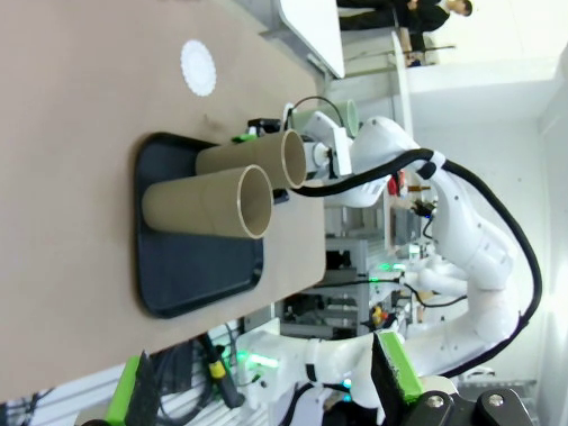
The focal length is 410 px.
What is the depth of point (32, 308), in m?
0.38
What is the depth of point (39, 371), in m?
0.38
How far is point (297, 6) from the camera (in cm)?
104.5
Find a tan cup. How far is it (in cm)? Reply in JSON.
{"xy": [228, 202], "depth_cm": 45.3}
